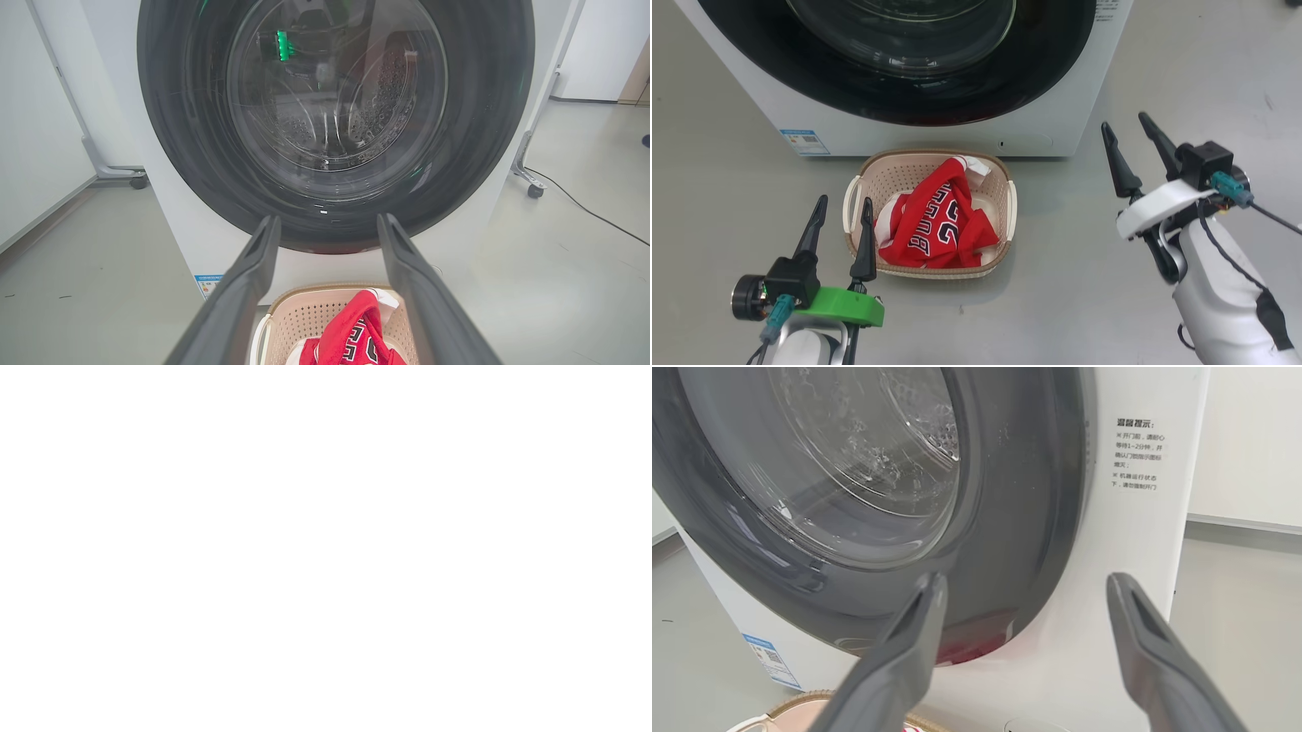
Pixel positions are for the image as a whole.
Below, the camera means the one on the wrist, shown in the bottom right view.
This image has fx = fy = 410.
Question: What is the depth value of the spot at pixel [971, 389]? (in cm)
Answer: 26.0 centimetres

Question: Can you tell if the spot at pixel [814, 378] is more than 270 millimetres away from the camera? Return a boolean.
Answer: true

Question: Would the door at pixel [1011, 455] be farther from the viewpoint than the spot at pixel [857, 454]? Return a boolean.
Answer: false

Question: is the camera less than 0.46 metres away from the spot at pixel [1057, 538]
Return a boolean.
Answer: true

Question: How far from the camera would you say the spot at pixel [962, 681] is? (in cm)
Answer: 43.7 centimetres

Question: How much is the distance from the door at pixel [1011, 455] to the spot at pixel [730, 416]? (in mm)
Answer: 306 millimetres

